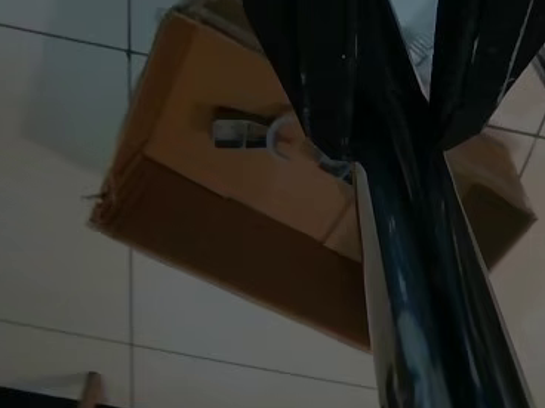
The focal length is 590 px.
The distance from the camera to the surface at x=532, y=136 is 70 cm.
In this image, the depth of the surface at x=341, y=262 is roughly 79 cm.
The surface at x=110, y=321 has a depth from the camera of 96 cm.
Comparing the surface at x=222, y=142 and the surface at x=493, y=19, the more distant object is the surface at x=222, y=142.
The Euclidean distance from the surface at x=222, y=142 to the surface at x=224, y=98 measures 5 cm.
The z-distance from the camera to the surface at x=224, y=98 is 71 cm.
